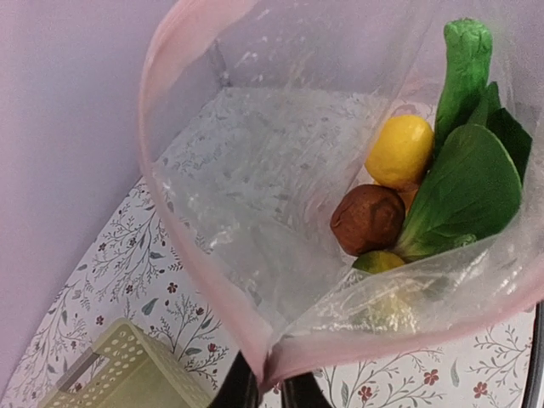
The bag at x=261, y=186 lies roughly 373 mm from the fingertips.
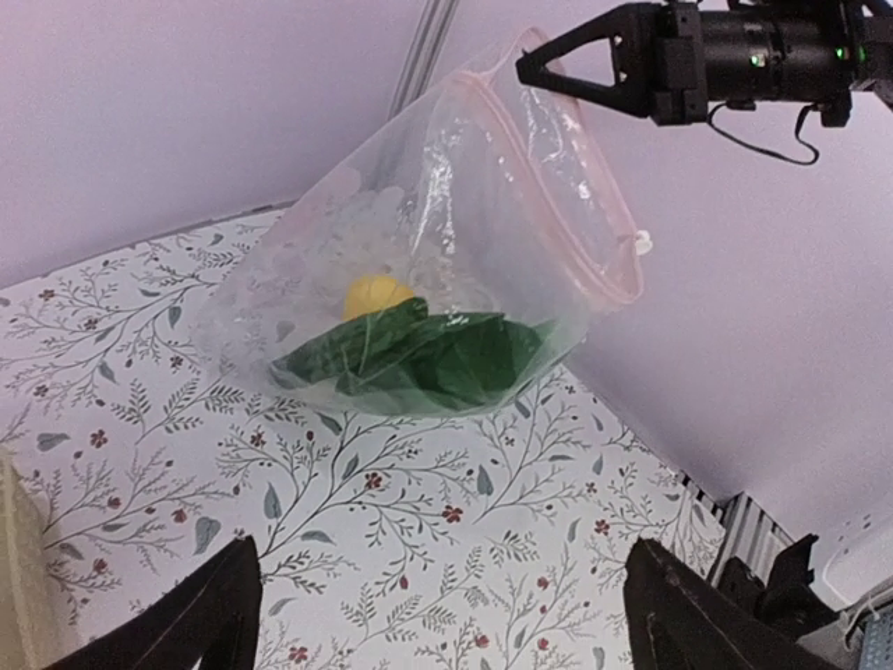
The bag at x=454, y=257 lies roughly 163 mm from the fingertips.
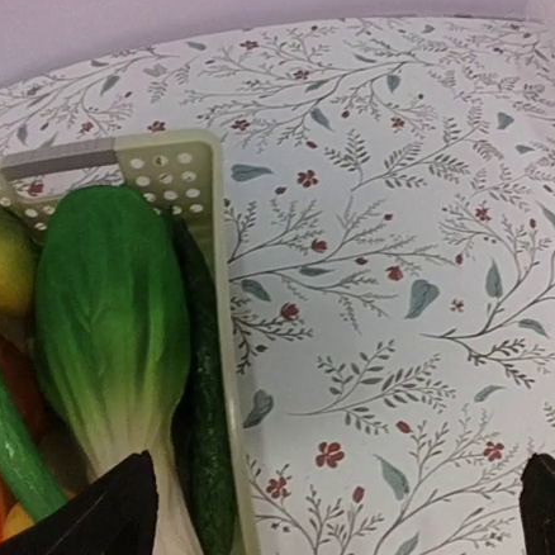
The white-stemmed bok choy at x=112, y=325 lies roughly 145 mm from the fingertips.
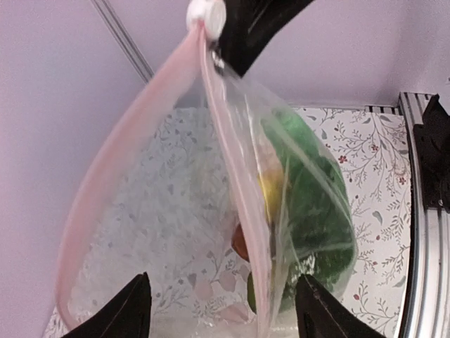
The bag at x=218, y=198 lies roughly 397 mm from the fingertips.
